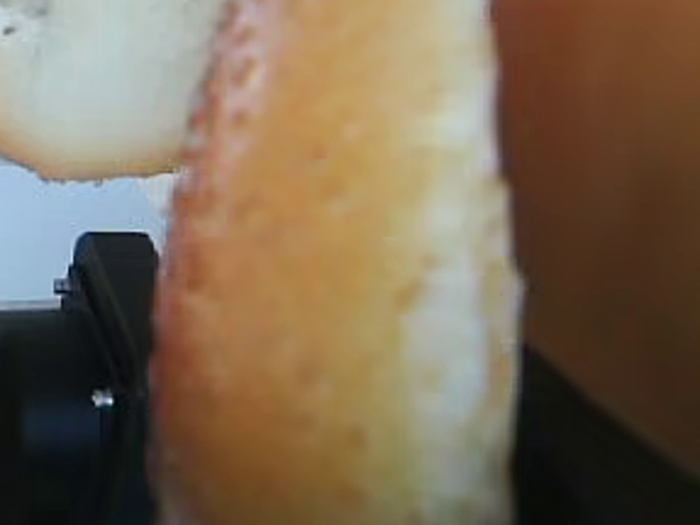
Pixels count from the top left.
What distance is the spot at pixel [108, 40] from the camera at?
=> Around 11.4 in.
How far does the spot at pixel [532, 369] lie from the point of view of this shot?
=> Around 4.3 in.
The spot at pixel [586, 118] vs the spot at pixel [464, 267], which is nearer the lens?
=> The spot at pixel [464, 267].
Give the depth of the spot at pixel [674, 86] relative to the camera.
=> Around 4.8 in.
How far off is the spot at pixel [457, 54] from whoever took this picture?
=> Around 3.7 in.
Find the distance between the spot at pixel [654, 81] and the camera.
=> Around 4.9 in.
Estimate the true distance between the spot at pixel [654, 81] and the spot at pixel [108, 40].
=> Around 7.6 in.
